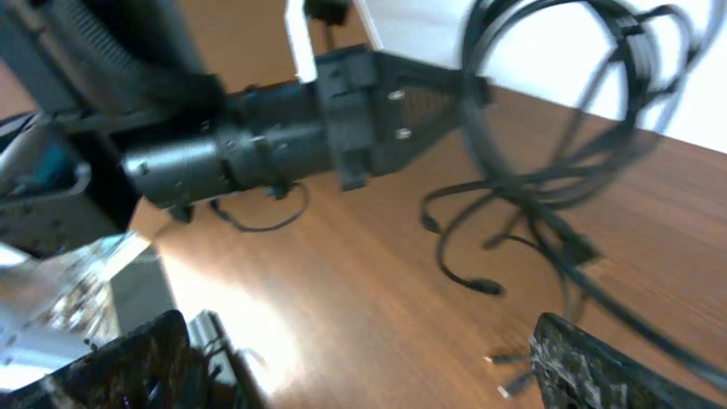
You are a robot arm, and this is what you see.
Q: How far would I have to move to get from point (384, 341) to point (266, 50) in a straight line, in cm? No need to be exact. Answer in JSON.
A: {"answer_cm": 73}
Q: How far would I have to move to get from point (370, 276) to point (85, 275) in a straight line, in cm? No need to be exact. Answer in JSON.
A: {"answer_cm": 253}
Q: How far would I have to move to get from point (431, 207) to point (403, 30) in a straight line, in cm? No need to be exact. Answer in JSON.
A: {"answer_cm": 51}
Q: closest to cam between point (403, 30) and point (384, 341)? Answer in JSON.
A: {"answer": "point (384, 341)"}
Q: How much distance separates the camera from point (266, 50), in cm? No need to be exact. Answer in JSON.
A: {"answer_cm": 90}
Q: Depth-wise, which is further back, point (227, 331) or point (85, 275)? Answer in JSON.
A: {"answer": "point (85, 275)"}
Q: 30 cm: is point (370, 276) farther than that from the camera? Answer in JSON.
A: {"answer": true}
